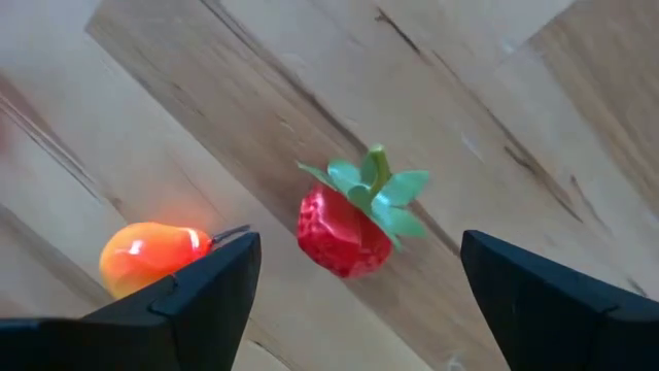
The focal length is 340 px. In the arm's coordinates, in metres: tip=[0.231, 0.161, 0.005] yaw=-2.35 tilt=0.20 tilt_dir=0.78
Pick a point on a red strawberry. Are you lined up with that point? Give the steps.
Red strawberry: at (349, 224)
Where the gripper would land: (368, 242)
Gap right in the image ~ -0.004 m
Gap up in the image ~ 0.011 m
Image right, in the arm's axes = (cos(yaw), sin(yaw)) = (cos(-2.35), sin(-2.35)) = (-0.703, -0.711)
Image up, in the arm's axes = (-sin(yaw), cos(yaw)) = (0.711, -0.703)
Move = gap right * image right + gap up * image up = -0.004 * (-0.703, -0.711) + 0.011 * (0.711, -0.703) = (0.011, -0.005) m
New position = tip + move = (0.231, 0.161) + (0.011, -0.005) = (0.242, 0.156) m
Length of the move = sqrt(0.011**2 + (-0.005)**2) = 0.012 m
Lined up (within 0.02 m)? 0.012 < 0.02, so yes
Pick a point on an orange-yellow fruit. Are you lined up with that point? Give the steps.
Orange-yellow fruit: at (147, 256)
Where the gripper would land: (368, 242)
Gap right in the image ~ -0.072 m
Gap up in the image ~ -0.005 m
Image right, in the arm's axes = (cos(yaw), sin(yaw)) = (cos(-2.35), sin(-2.35)) = (-0.703, -0.711)
Image up, in the arm's axes = (-sin(yaw), cos(yaw)) = (0.711, -0.703)
Move = gap right * image right + gap up * image up = -0.072 * (-0.703, -0.711) + (-0.005) * (0.711, -0.703) = (0.047, 0.055) m
New position = tip + move = (0.231, 0.161) + (0.047, 0.055) = (0.278, 0.216) m
Length of the move = sqrt(0.047**2 + 0.055**2) = 0.072 m
Lined up (within 0.02 m)? 0.072 >= 0.02, so no
